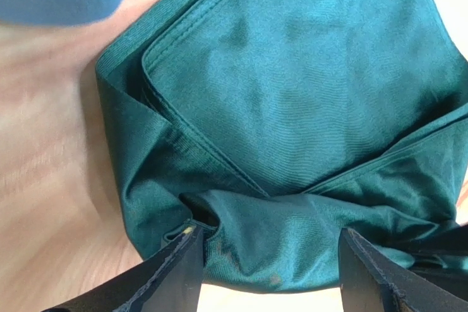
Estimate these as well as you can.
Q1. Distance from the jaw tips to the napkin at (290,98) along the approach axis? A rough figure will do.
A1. 10 centimetres

